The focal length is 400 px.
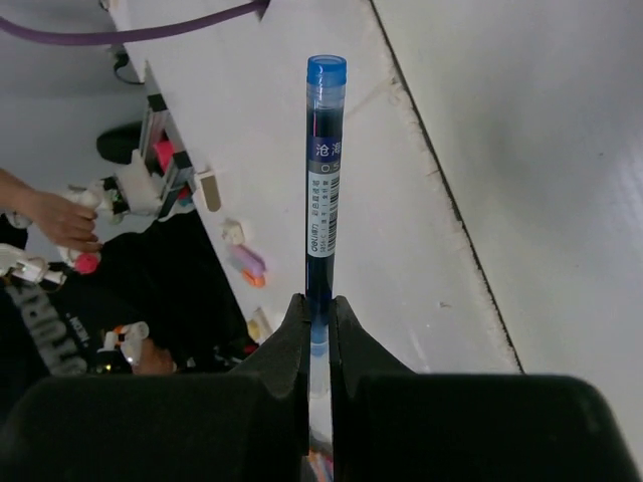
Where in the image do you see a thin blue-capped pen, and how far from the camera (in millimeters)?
(324, 181), 110 millimeters

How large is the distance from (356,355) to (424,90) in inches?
8.21

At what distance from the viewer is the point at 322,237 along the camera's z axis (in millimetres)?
122

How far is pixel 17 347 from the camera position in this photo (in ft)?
2.779

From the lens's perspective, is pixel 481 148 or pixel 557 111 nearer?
pixel 557 111

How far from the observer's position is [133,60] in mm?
765

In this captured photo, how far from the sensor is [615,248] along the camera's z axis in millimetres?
192

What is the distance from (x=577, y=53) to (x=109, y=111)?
1519mm

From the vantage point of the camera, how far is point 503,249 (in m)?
0.245

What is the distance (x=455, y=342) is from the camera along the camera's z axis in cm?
30.6

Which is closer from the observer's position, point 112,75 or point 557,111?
point 557,111

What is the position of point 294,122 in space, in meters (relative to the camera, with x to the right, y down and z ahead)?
(-0.032, -0.118, 0.376)

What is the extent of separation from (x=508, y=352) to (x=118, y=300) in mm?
905

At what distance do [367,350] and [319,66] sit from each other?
0.218 ft

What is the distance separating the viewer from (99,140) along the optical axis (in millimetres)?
1523

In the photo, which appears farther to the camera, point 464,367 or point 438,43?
point 464,367

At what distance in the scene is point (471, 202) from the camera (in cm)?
25.2

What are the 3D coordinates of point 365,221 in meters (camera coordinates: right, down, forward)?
(0.032, -0.021, 0.344)
